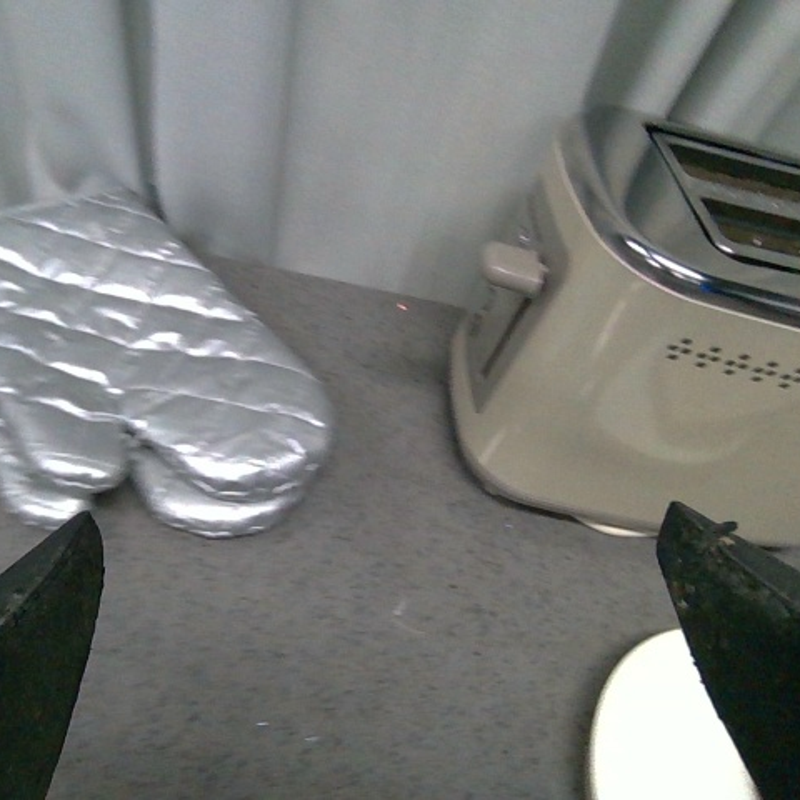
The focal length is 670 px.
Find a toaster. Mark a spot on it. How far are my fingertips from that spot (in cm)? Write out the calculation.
Where the fingertips would meet: at (378, 530), depth ≈ 10.2 cm
Toaster: at (650, 340), depth ≈ 29.0 cm
Forward = object depth − fingertip depth = 29.0 − 10.2 = 18.8 cm
Right of the fingertips ≈ 13.9 cm
Down from the fingertips ≈ -4.9 cm
Distance = √(forward² + right² + down²) = √(18.8² + 13.9² + (-4.9)²) = 23.9 cm
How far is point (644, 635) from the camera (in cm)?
36.7
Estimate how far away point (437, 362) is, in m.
0.48
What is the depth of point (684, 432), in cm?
32.7
